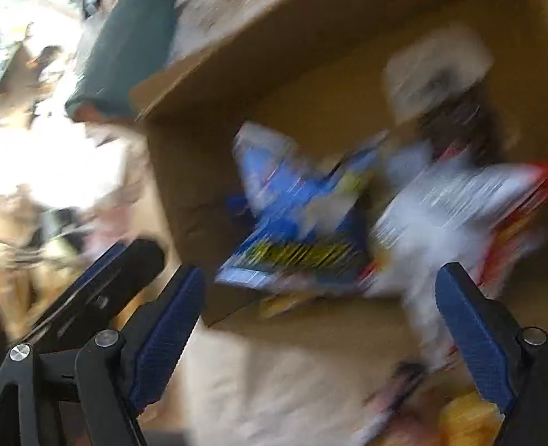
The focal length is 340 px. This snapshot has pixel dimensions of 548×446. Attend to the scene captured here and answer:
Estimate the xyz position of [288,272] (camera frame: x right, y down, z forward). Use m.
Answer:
(0.009, 0.031, 0.214)

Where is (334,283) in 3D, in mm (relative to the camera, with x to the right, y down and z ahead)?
(38, 39, 216)

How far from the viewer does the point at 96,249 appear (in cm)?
210.8

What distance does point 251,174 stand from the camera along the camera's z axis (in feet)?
0.667

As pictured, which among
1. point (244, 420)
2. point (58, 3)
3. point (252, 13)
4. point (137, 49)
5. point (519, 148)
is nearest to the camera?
point (519, 148)

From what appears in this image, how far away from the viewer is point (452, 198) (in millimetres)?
142

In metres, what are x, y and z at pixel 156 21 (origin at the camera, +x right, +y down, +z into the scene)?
(-0.282, -0.435, 0.643)

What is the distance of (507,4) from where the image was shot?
0.138 metres

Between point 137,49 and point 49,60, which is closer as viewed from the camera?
point 137,49

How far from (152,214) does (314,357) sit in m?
1.836

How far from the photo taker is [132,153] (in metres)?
2.602

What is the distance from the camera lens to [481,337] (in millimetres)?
73

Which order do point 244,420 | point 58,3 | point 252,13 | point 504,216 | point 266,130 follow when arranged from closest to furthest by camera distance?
point 504,216, point 266,130, point 244,420, point 252,13, point 58,3

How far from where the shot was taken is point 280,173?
0.641 ft

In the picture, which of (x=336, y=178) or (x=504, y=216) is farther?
(x=336, y=178)

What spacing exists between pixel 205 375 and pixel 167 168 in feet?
0.876

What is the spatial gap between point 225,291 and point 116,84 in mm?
460

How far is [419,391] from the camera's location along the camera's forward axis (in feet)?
0.648

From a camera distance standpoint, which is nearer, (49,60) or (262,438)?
(262,438)

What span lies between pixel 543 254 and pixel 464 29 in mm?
147

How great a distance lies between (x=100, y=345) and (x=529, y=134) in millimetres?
225

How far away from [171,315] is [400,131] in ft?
0.610

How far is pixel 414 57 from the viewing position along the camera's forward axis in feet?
0.624
